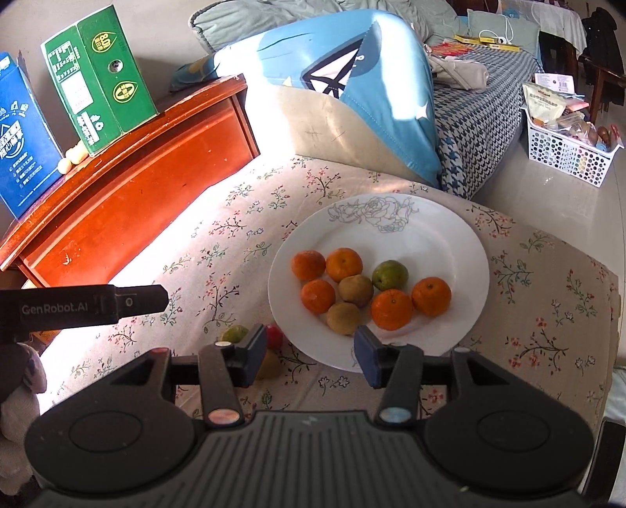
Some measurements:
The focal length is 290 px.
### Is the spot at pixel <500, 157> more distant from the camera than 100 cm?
no

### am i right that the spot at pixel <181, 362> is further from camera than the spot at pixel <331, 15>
no

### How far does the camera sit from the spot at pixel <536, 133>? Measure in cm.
74.1 cm

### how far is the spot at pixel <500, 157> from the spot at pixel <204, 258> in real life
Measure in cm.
76.6 cm

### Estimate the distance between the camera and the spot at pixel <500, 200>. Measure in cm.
79.2 cm

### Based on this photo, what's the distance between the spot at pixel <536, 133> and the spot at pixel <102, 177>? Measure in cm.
125.0 cm

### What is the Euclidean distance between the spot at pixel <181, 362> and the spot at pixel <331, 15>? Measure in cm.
37.3 cm

